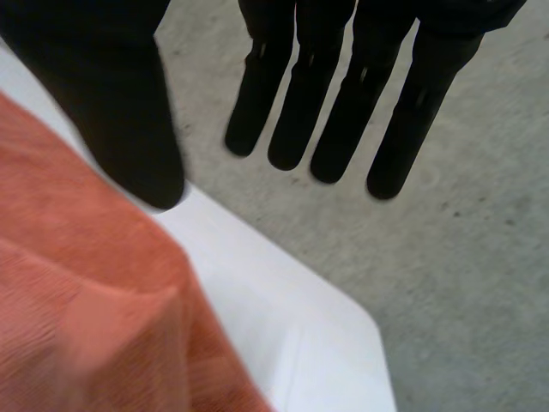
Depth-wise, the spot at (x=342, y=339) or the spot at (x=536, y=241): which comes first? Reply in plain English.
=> The spot at (x=342, y=339).
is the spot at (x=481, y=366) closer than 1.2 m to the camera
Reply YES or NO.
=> YES
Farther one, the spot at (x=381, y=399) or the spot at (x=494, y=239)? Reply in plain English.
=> Probably the spot at (x=494, y=239).
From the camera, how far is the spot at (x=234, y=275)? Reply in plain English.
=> It's about 0.401 m away.
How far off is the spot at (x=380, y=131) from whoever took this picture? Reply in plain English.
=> It's 0.504 m away.
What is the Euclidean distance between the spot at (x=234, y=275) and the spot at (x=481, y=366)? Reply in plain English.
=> Around 0.444 m.
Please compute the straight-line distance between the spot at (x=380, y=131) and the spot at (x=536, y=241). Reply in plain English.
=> Looks like 0.277 m.
